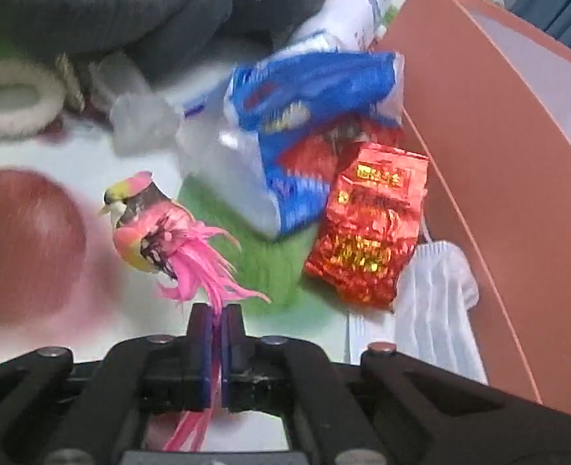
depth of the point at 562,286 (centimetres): 24.4
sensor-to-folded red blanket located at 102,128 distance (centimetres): not in the image
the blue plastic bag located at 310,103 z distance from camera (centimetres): 28.0
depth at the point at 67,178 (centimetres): 23.3
